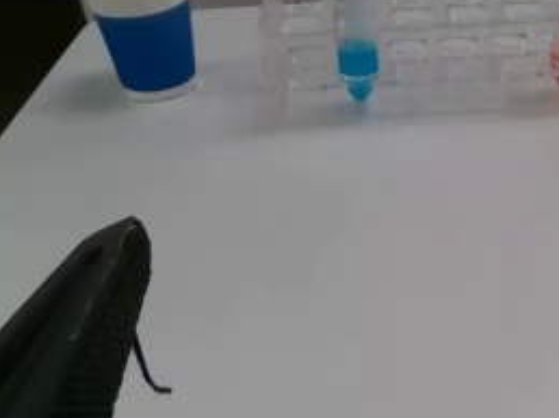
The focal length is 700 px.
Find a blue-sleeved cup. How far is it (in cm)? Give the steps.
Position in the image: (157, 22)
Endpoints: (99, 29), (190, 22)
Size in pixels = √((190 - 99)² + (29 - 22)²) = 91 px
Real size ≈ 6.5 cm
Depth = focal length × real size / size in pixels = 700 × 6.5 / 91 = 50.0 cm
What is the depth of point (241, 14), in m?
0.661
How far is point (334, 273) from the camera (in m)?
0.374
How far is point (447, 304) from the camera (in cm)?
35.2
